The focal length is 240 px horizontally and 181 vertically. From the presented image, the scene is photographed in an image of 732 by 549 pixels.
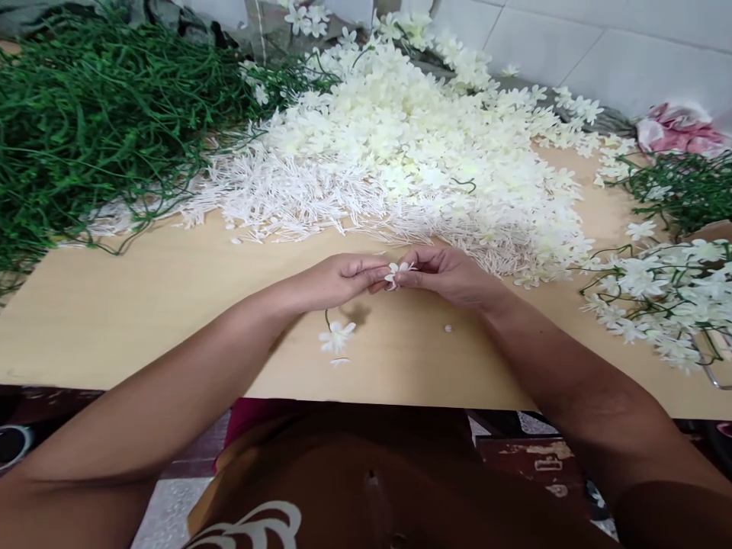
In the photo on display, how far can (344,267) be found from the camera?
203mm

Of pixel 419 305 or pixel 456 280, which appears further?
pixel 419 305

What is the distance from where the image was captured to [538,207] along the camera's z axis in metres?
0.321

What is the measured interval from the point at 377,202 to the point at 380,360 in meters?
0.241

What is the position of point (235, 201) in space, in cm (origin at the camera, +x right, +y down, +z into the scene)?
(-14.6, -10.8, 28.4)

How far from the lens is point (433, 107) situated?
1.037 ft

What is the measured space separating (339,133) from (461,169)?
163mm

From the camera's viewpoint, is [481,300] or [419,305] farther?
[419,305]

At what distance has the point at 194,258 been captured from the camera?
0.267 meters

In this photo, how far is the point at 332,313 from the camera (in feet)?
0.823

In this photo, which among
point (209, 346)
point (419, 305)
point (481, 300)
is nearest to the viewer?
point (209, 346)

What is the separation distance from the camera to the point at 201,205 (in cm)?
28.8

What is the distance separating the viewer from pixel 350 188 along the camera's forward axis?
301mm

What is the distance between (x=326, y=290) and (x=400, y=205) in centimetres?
17.6

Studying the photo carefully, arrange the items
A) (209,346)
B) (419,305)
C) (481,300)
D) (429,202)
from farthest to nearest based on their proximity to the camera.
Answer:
(429,202)
(419,305)
(481,300)
(209,346)

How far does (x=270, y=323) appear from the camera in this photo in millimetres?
197

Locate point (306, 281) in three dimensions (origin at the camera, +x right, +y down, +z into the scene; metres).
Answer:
(-0.047, 0.007, 0.197)

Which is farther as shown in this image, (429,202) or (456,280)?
(429,202)

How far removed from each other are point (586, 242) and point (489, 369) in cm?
25.6

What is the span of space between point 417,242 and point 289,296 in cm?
17.0

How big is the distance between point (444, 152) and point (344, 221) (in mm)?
181

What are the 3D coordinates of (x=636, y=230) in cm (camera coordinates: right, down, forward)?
(38.6, -8.4, 31.5)

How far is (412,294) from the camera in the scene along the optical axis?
26.2 cm
